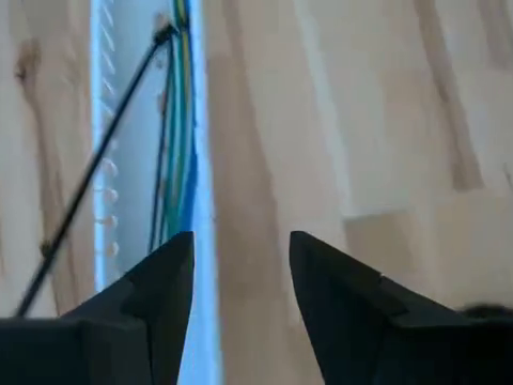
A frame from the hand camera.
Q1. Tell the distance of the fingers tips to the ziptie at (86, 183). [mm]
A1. 124

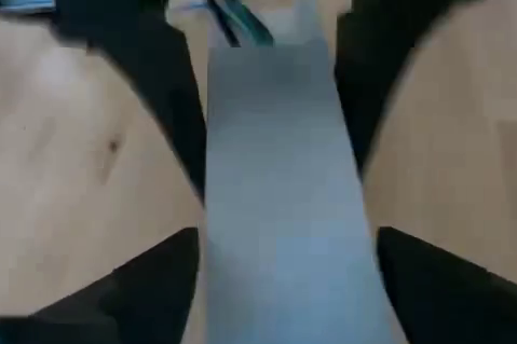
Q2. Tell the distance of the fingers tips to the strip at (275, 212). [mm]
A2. 13

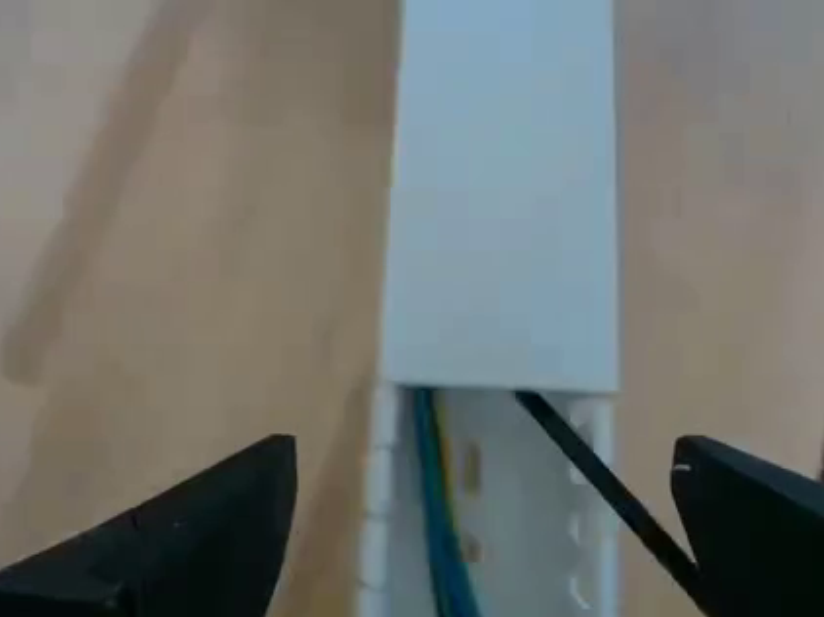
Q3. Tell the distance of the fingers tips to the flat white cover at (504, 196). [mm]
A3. 64

